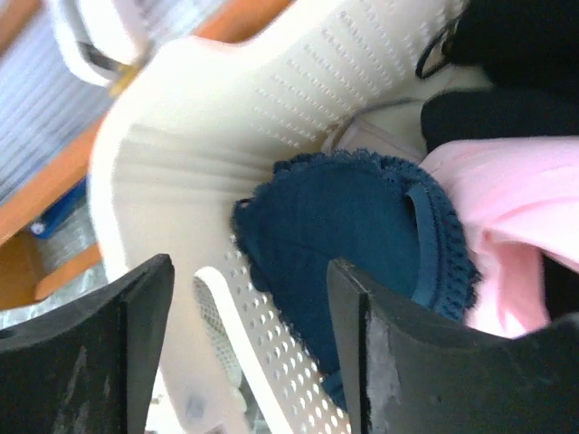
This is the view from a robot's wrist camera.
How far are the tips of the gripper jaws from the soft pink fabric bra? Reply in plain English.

From the end effector fingertips to the soft pink fabric bra it is 10.2 cm.

